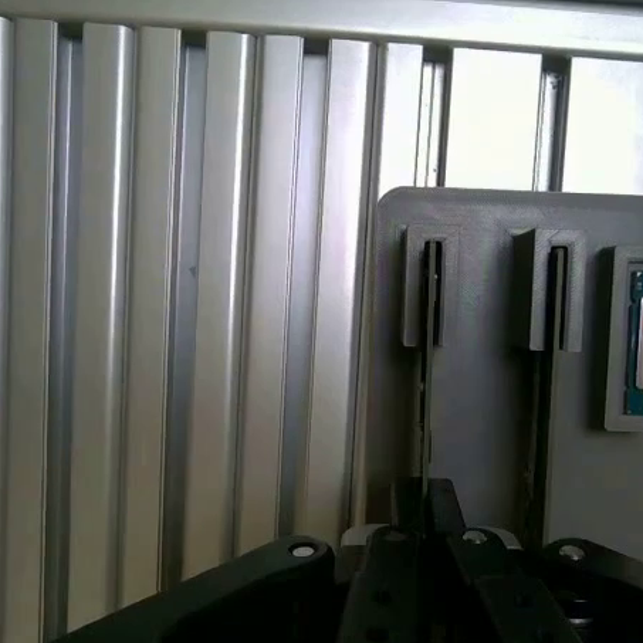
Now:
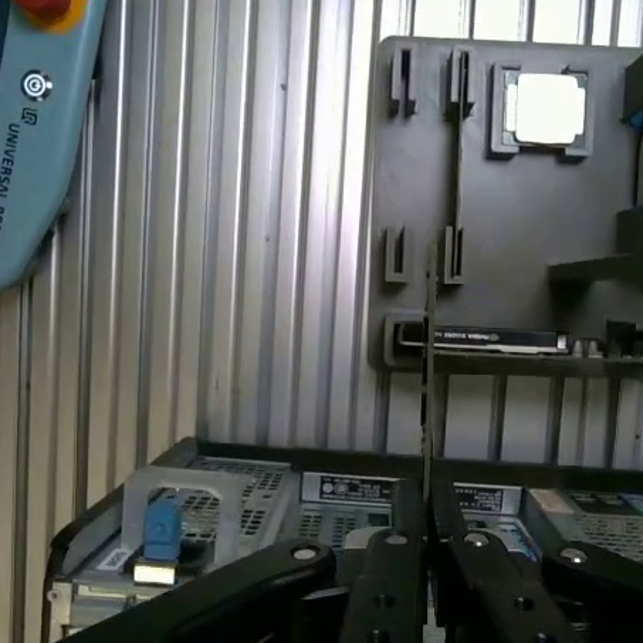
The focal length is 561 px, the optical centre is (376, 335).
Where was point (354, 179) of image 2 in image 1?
[329, 459]
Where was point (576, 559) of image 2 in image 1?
on the gripper
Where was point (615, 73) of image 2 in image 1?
out of view
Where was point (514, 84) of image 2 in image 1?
out of view
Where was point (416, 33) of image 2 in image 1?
[451, 176]
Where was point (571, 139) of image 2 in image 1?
out of view
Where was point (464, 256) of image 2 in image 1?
hidden
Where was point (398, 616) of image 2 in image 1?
on the gripper
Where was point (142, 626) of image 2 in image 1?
on the gripper
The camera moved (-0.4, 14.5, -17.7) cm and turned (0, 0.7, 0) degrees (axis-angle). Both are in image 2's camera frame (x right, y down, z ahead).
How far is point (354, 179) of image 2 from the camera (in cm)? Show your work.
Match in image 1: (329, 459)
Lens distortion: small
Without the rotation = (329, 459) rotated by (0, -0.7, 0) degrees = (322, 459)
Parallax in y = 459 - 179 = 280 px
Pixels from centre = 459 - 335 = 124 px
Depth = (focal length · move down - pixels from centre · move ahead) / parallax = (561 · 14.5 - 124 · (-17.7)) / 280 = (8134.5 - (-2194.8)) / 280 = 10329.3 / 280 = 36.9 cm
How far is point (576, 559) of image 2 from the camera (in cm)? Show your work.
Match in image 1: it moves with the camera, so can't triangulate
Depth by eye ≈ 9.9 cm
